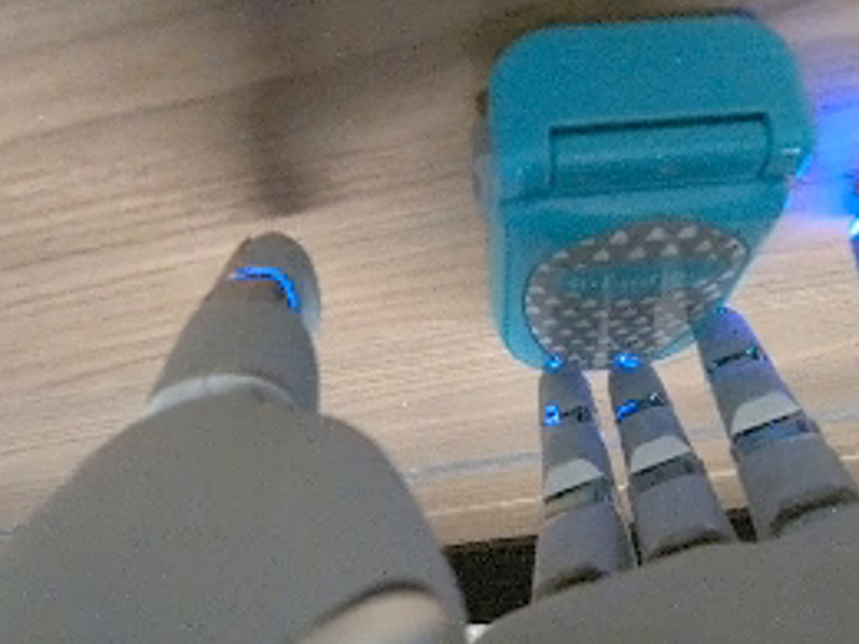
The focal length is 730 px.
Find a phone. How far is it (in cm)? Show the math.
Position in the image: (642, 163)
Edges: (484, 202), (797, 180)
Size in the image = √((797 − 484)² + (202 − 180)²) = 314 px
Real size ≈ 5.1 cm
Distance = focal length × real size ÷ size in the image = 730 × 5.1 ÷ 314 = 11.9 cm
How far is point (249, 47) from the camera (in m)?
0.121
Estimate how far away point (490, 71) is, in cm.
13.0
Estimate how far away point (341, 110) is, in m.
0.136
